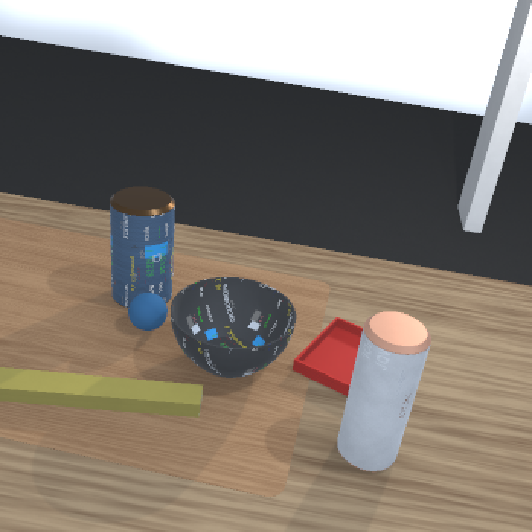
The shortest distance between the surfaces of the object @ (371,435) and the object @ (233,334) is 80 mm.
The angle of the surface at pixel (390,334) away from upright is 89 degrees.
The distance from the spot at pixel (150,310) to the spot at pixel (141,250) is 62 mm.
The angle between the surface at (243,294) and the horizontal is 76 degrees.
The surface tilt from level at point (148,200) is 0 degrees.
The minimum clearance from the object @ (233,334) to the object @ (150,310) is 28 mm.
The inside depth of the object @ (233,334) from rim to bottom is 56 mm.
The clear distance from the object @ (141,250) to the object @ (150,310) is 7 mm.
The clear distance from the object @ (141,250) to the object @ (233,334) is 54 mm.
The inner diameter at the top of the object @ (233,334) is 117 mm.
